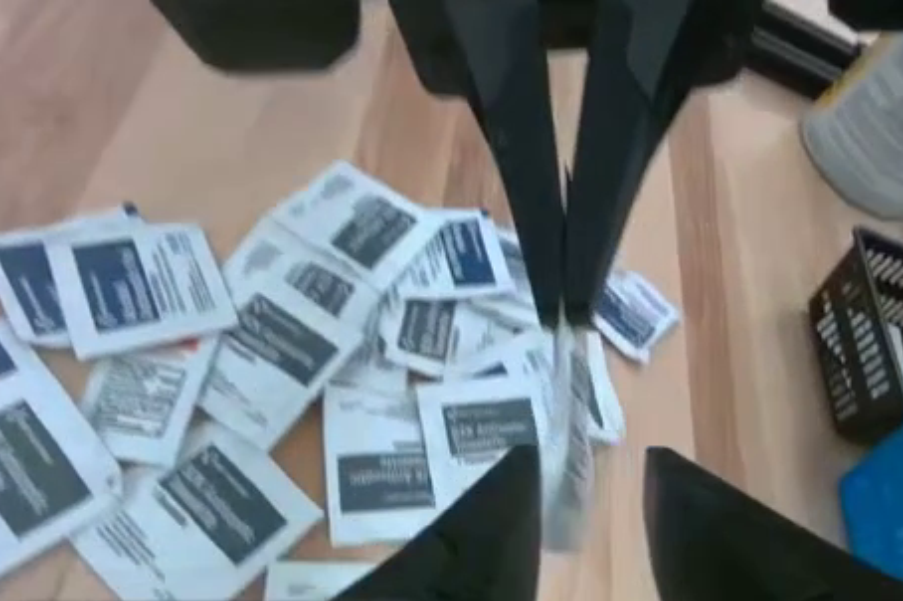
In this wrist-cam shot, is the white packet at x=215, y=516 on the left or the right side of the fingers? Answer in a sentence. To reach the white packet at x=215, y=516, the hand has to go left.
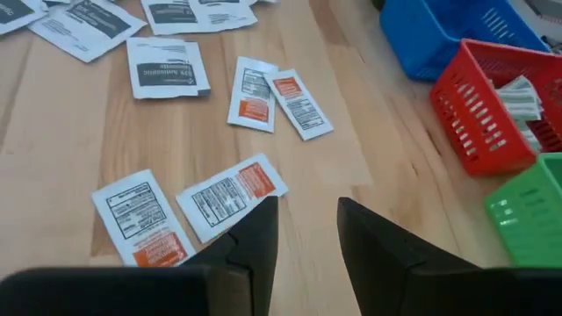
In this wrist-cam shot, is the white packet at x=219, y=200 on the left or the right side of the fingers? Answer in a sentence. To reach the white packet at x=219, y=200, the hand has to go left.
